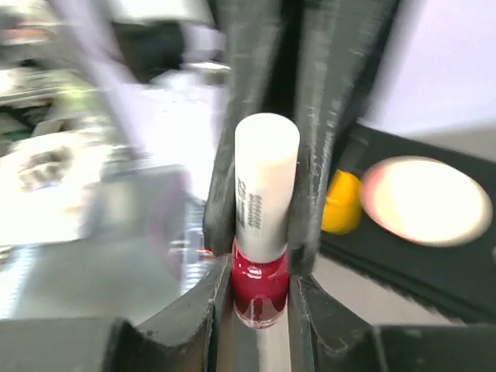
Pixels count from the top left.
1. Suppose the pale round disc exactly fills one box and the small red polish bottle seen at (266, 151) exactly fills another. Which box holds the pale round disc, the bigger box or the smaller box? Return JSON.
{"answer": "the bigger box"}
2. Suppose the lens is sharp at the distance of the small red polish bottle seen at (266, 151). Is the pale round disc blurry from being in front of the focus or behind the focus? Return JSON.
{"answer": "behind the focus"}
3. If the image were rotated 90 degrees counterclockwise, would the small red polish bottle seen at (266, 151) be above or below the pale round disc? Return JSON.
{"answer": "below"}
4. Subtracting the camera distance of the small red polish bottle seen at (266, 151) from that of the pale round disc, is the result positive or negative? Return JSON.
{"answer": "positive"}
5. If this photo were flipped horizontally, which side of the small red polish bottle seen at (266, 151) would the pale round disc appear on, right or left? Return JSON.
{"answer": "left"}
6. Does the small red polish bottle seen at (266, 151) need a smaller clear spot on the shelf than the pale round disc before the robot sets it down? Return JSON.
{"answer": "yes"}
